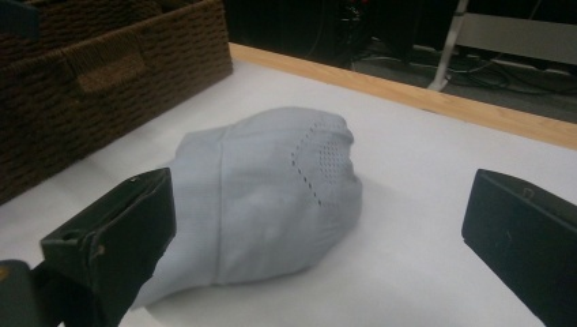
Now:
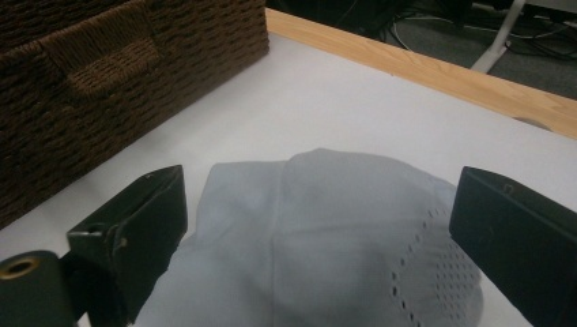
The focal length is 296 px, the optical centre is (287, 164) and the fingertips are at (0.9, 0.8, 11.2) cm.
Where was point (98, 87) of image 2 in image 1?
[99, 88]
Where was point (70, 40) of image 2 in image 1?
[82, 51]
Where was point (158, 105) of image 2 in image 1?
[144, 107]
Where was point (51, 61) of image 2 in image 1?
[68, 65]
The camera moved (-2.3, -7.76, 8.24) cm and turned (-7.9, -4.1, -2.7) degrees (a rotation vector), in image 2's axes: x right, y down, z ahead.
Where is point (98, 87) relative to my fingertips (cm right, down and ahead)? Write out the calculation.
Same point in image 1: (99, 88)
Lens distortion: small
Corrected for the turn = (99, 88) rotated by (7.9, 4.1, 2.7) degrees = (124, 38)
Shift in y = 38 - 87 = -49 px
Pixels from centre = 38 - 164 = -126 px
Depth = (focal length × move down - pixels from centre × move ahead) / shift = (296 × (-7.76) - (-126) × 8.24) / (-49) = (-2296.96 - (-1038.24)) / (-49) = -1258.72 / (-49) = 25.7 cm
Right of the camera = (x - centre x) × depth / focal length = (98 - 287) × 25.7 / 296 = -16.4 cm
Down from the camera = (y - centre y) × depth / focal length = (87 - 164) × 25.7 / 296 = -6.7 cm
From the fingertips = (right, down, depth) - fingertips = (-16.4, -6.7, 25.7) - (0.9, 0.8, 11.2) = (-17.3, -7.5, 14.5) cm
Between the fingers? no
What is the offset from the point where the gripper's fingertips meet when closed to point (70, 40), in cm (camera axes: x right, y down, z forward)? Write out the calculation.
Same point in image 1: (82, 51)
Lens distortion: small
Corrected for the turn = (82, 51) rotated by (7.9, 4.1, 2.7) degrees = (106, -2)
Shift in y = -2 - 40 = -42 px
Pixels from centre = -2 - 164 = -166 px
Depth = (focal length × move down - pixels from centre × move ahead) / shift = (296 × (-7.76) - (-166) × 8.24) / (-42) = (-2296.96 - (-1367.84)) / (-42) = -929.12 / (-42) = 22.1 cm
Right of the camera ≈ -16.4 cm
Down from the camera ≈ -9.4 cm
From the fingertips = (right, down, depth) - fingertips = (-16.4, -9.4, 22.1) - (0.9, 0.8, 11.2) = (-17.3, -10.2, 10.9) cm
Between the fingers? no
